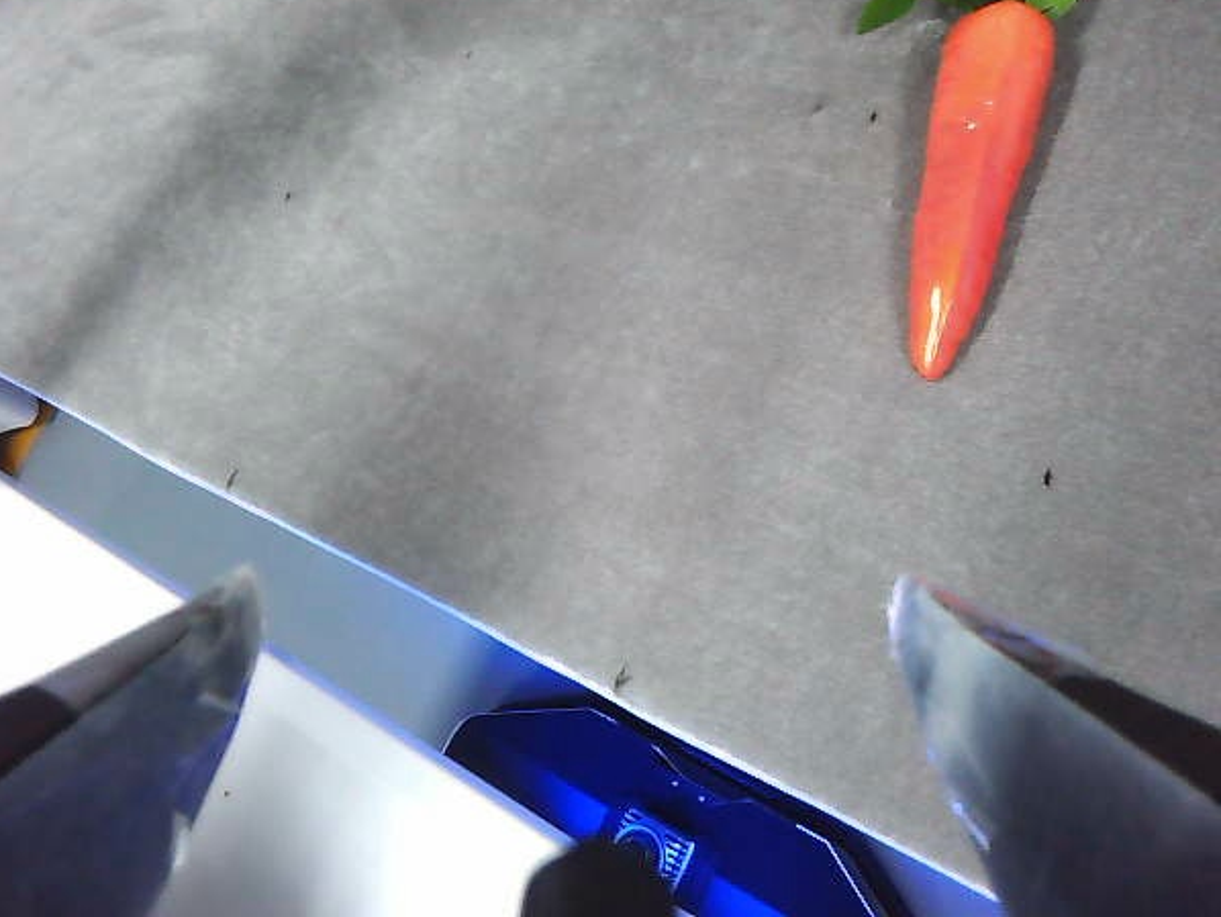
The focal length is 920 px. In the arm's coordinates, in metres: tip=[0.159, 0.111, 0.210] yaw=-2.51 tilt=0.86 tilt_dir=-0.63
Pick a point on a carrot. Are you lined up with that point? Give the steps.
Carrot: at (997, 64)
Going straight down, the gripper lands at: (782, 748)
Offset right in the image ≈ 0.101 m
Offset up in the image ≈ 0.223 m
Image right, in the arm's axes = (cos(yaw), sin(yaw)) = (cos(-2.51), sin(-2.51)) = (-0.807, -0.590)
Image up, in the arm's axes = (-sin(yaw), cos(yaw)) = (0.590, -0.807)
Move = offset right × image right + offset up × image up = 0.101 × (-0.807, -0.590) + 0.223 × (0.590, -0.807) = (0.050, -0.240) m
Target = tip + move = (0.159, 0.111) + (0.050, -0.240) = (0.209, -0.129) m
Distance to move = √(0.050² + (-0.240)²) = 0.245 m
Lined up (within 0.02 m)? 0.245 ≥ 0.02, so no
